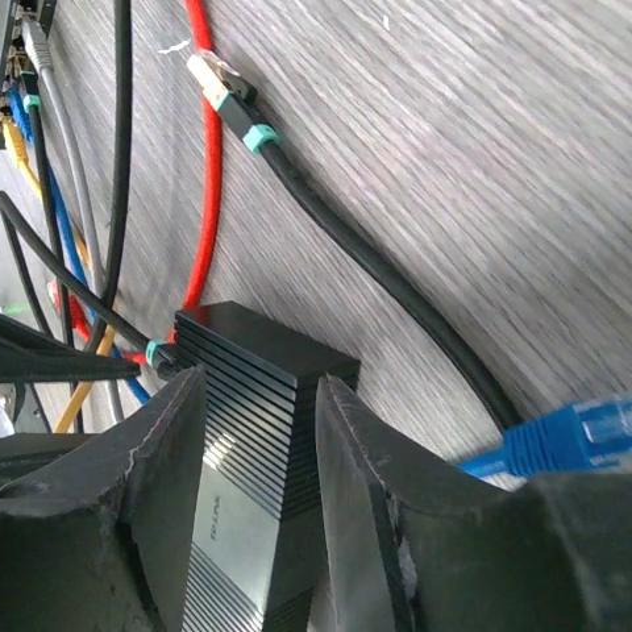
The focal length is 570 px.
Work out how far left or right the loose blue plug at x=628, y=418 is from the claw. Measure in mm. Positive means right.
77
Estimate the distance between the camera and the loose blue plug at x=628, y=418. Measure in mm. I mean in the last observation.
116
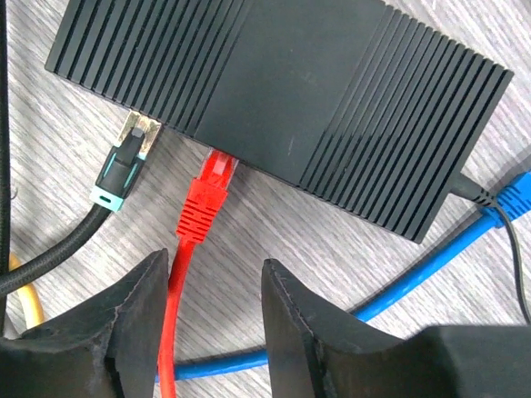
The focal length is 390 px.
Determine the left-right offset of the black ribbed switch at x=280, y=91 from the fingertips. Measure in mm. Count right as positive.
22
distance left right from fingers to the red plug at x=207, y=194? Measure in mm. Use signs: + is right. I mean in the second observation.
-2
